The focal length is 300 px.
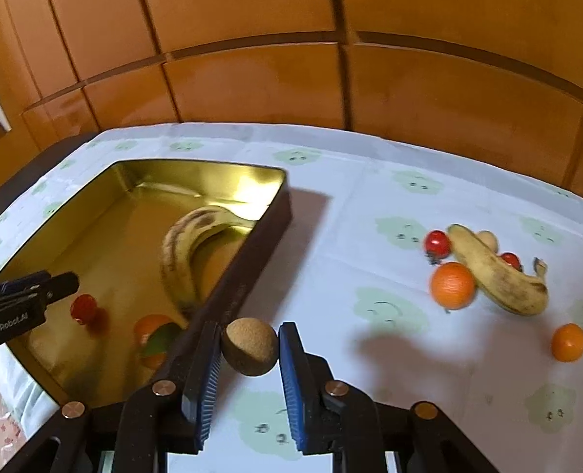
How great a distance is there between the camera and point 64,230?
0.315m

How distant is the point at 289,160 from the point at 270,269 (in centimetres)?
19.1

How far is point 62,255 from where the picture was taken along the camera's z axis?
31.1 cm

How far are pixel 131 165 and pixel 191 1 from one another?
1.070 ft

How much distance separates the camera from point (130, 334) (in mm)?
229

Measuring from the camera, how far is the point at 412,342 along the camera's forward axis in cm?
21.2

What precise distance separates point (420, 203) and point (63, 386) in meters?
0.414

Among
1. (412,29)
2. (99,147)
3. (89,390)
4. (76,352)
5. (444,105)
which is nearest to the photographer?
(89,390)

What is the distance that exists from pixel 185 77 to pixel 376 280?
530 millimetres

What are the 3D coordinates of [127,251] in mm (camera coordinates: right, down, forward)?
(-186, 16, 306)

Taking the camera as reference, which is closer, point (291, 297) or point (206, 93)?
point (291, 297)

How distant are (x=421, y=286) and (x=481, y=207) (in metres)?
0.152

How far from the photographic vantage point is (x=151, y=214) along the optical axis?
0.350 metres

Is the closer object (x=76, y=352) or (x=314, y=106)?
(x=76, y=352)

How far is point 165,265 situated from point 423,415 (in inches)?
9.01

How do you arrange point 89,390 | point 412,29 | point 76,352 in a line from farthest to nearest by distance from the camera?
1. point 412,29
2. point 76,352
3. point 89,390

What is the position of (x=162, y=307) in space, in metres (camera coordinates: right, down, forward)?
(-0.115, 0.065, 0.248)

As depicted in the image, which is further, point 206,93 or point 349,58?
point 206,93

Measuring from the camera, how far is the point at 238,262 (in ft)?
0.698

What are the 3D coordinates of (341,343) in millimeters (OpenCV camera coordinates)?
(40, 80, 217)

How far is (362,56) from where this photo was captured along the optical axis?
377 millimetres

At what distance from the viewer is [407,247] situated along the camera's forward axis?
0.920ft

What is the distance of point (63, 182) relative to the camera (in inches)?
19.66
